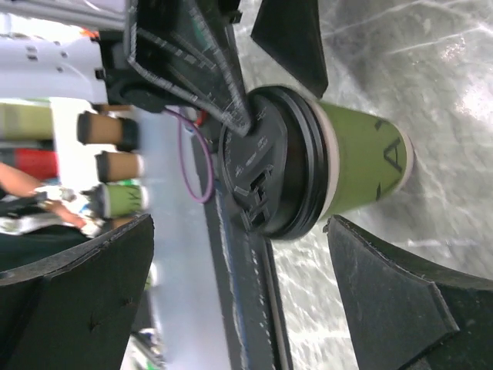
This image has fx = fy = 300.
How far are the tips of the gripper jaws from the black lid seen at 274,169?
30 millimeters.
